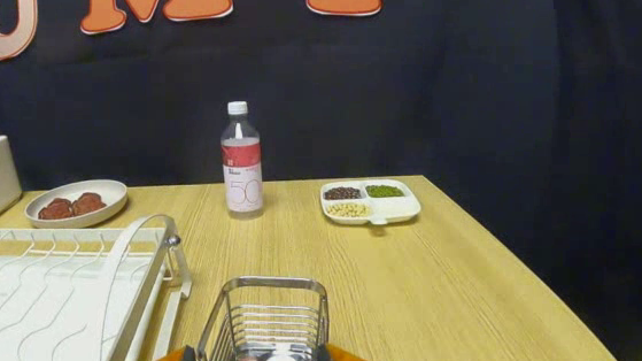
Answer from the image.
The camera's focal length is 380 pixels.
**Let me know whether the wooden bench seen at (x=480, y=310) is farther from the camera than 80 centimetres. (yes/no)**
no

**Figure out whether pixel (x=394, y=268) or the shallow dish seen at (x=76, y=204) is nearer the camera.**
Pixel (x=394, y=268) is the nearer one.

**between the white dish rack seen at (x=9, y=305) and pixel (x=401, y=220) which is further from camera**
Probably pixel (x=401, y=220).

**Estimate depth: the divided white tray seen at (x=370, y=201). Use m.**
About 0.573 metres.

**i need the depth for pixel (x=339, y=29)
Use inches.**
Looks like 26.4 inches.

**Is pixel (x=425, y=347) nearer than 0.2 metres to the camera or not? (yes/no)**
no

